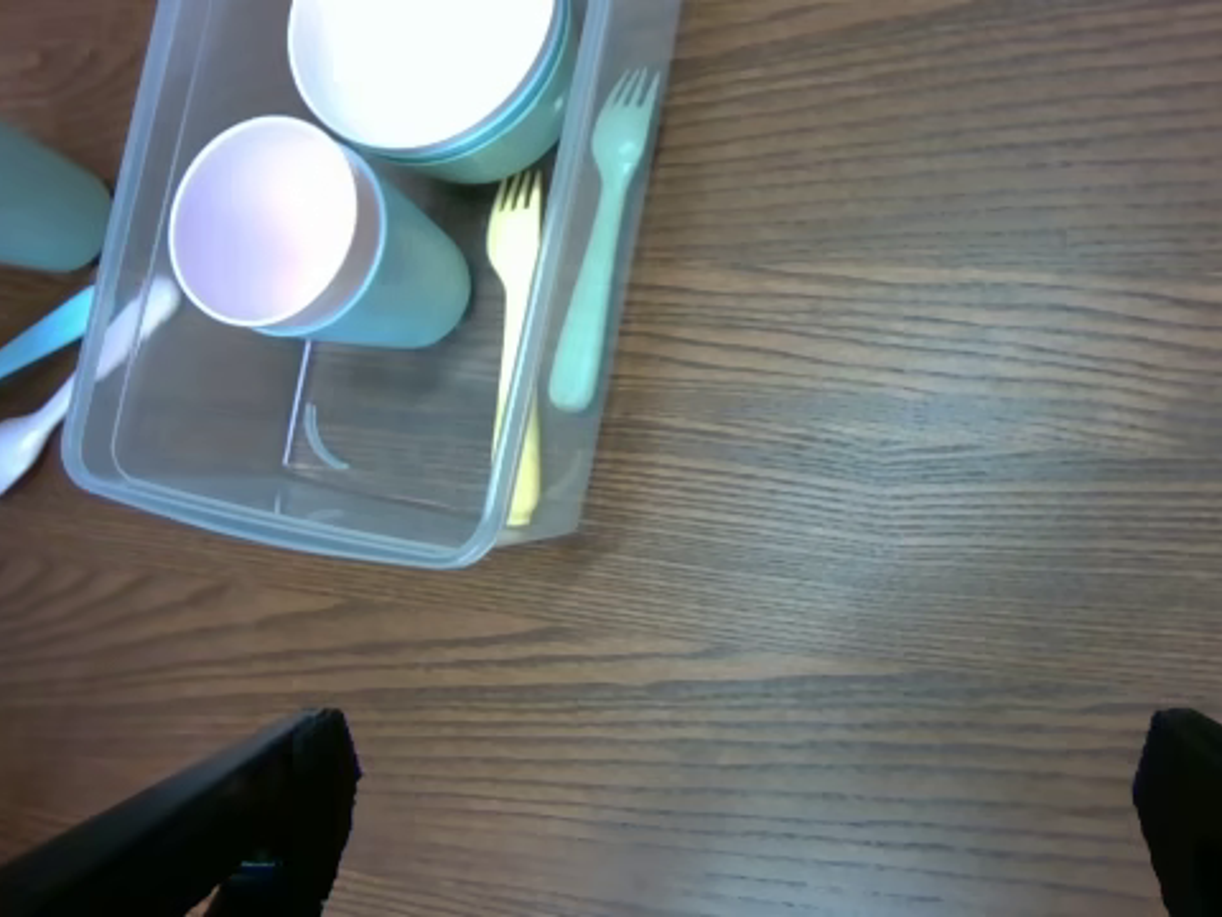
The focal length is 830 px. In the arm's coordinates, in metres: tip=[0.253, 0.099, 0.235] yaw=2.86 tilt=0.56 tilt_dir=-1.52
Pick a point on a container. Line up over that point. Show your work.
Container: at (319, 454)
Spot straight below the gripper: (856, 599)
Offset right in the picture: about -0.256 m
Offset up in the picture: about 0.062 m
Picture right, in the arm's axes = (cos(yaw), sin(yaw)) = (cos(2.86), sin(2.86)) = (-0.961, 0.278)
Picture up, in the arm's axes = (-sin(yaw), cos(yaw)) = (-0.278, -0.961)
Move = offset right * picture right + offset up * picture up = -0.256 * (-0.961, 0.278) + 0.062 * (-0.278, -0.961) = (0.229, -0.131) m
Target = tip + move = (0.253, 0.099) + (0.229, -0.131) = (0.482, -0.032) m
Length of the move = sqrt(0.229^2 + (-0.131)^2) = 0.264 m
Lined up before the move (within 0.02 m)? 0.264 >= 0.02, so no
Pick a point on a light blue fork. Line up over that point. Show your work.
Light blue fork: at (630, 105)
Spot straight below the gripper: (856, 599)
Offset right in the picture: about -0.083 m
Offset up in the picture: about 0.191 m
Picture right, in the arm's axes = (cos(yaw), sin(yaw)) = (cos(2.86), sin(2.86)) = (-0.961, 0.278)
Picture up, in the arm's axes = (-sin(yaw), cos(yaw)) = (-0.278, -0.961)
Move = offset right * picture right + offset up * picture up = -0.083 * (-0.961, 0.278) + 0.191 * (-0.278, -0.961) = (0.027, -0.207) m
Target = tip + move = (0.253, 0.099) + (0.027, -0.207) = (0.280, -0.108) m
Length of the move = sqrt(0.027^2 + (-0.207)^2) = 0.209 m
Lined up before the move (within 0.02 m)? 0.209 >= 0.02, so no
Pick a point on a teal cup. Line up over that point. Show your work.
Teal cup: at (314, 258)
Spot straight below the gripper: (856, 599)
Offset right in the picture: about -0.182 m
Offset up in the picture: about 0.120 m
Picture right, in the arm's axes = (cos(yaw), sin(yaw)) = (cos(2.86), sin(2.86)) = (-0.961, 0.278)
Picture up, in the arm's axes = (-sin(yaw), cos(yaw)) = (-0.278, -0.961)
Move = offset right * picture right + offset up * picture up = -0.182 * (-0.961, 0.278) + 0.120 * (-0.278, -0.961) = (0.142, -0.166) m
Target = tip + move = (0.253, 0.099) + (0.142, -0.166) = (0.395, -0.067) m
Length of the move = sqrt(0.142^2 + (-0.166)^2) = 0.218 m
Lined up before the move (within 0.02 m)? 0.218 >= 0.02, so no
